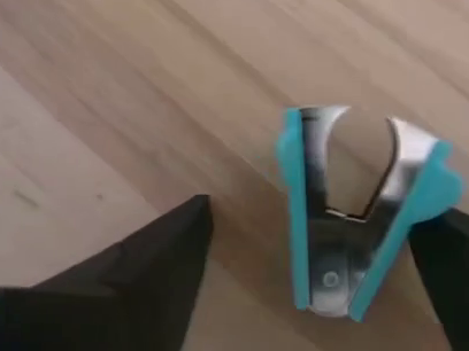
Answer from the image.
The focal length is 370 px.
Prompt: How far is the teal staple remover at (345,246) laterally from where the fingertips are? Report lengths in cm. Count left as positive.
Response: -0.5

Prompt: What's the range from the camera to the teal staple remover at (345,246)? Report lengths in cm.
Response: 8.3

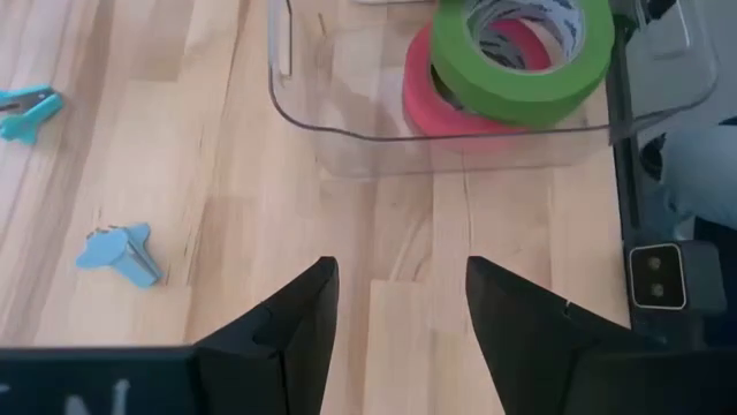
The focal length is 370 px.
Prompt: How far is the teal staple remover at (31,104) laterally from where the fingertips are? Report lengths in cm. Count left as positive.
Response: +30.4

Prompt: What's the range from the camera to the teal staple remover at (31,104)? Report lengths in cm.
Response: 31.8

